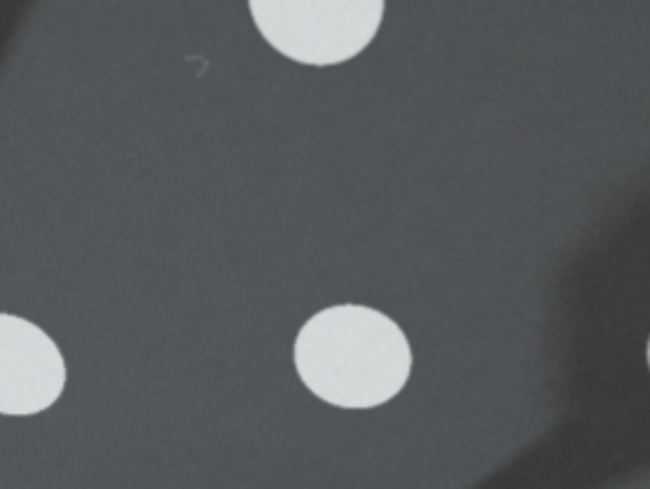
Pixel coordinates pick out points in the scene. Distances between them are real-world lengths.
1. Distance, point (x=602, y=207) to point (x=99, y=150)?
6.1 cm.
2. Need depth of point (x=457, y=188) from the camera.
14.1 cm.
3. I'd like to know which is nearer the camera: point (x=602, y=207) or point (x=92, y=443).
Point (x=602, y=207).
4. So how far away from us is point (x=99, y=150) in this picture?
14.6 cm.
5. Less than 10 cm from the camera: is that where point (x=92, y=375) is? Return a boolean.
False
